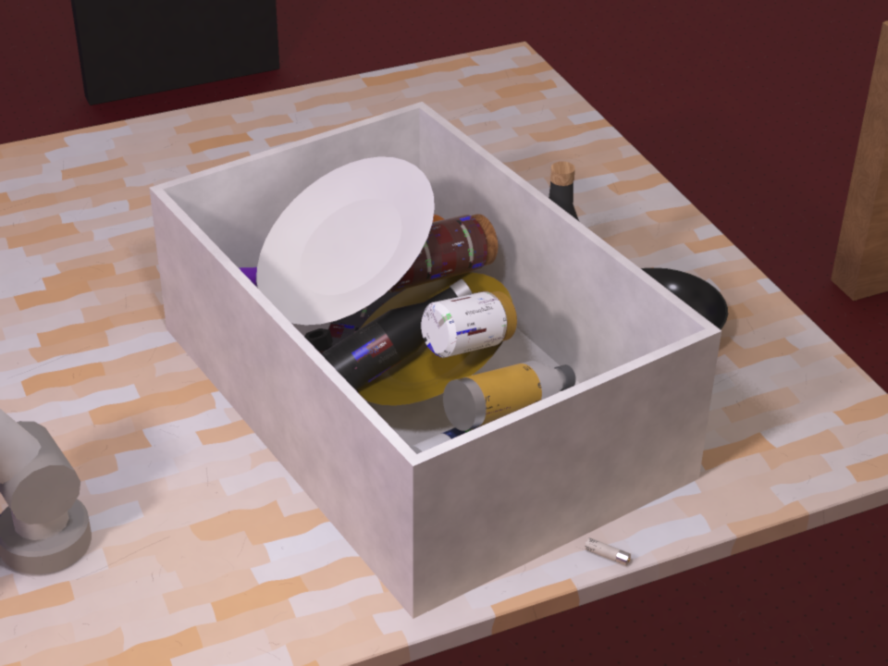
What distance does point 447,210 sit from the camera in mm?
2107

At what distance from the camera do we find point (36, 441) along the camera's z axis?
164.7cm

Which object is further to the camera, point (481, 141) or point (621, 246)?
point (481, 141)

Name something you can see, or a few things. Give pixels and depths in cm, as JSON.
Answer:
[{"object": "battery", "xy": [608, 551], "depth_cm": 171.9}]

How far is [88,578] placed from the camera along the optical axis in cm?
169.4

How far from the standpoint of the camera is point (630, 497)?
5.803ft

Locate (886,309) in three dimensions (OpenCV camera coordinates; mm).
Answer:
(900, -48, 3163)

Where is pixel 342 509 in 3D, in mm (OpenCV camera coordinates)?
(-112, 195, 1721)

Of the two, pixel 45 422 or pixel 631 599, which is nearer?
pixel 45 422

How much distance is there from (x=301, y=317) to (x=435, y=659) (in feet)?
2.614

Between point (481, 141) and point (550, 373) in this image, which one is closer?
point (550, 373)

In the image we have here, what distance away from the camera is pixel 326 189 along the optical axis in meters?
1.965

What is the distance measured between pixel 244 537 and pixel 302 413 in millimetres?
156

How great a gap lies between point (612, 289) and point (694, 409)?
0.587 feet

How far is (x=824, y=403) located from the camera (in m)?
1.943

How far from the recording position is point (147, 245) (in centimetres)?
220.0

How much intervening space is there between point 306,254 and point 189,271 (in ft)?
0.480

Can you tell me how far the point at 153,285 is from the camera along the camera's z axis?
212.4cm
